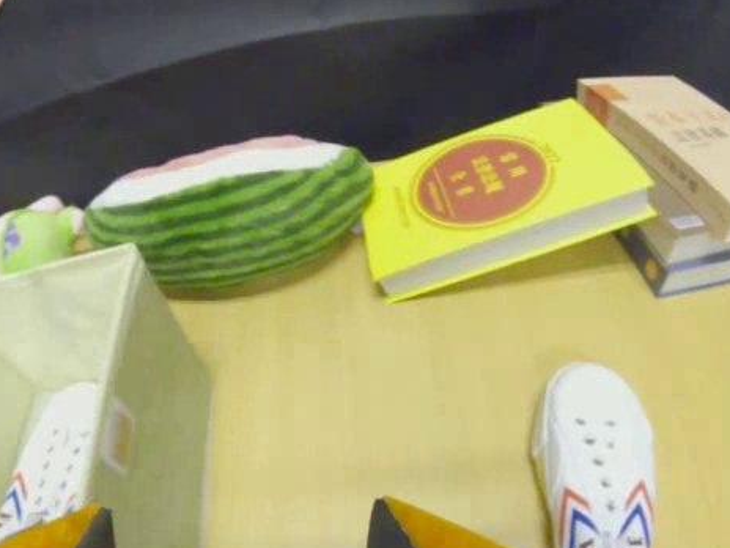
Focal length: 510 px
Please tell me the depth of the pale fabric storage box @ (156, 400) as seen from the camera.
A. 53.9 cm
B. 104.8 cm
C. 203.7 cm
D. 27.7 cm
D
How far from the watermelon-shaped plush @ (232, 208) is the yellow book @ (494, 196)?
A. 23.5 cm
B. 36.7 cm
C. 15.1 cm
A
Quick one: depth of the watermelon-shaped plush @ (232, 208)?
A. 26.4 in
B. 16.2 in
B
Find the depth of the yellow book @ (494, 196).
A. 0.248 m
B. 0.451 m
B
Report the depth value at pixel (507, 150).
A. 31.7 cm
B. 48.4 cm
B
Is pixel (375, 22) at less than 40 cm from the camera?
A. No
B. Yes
A
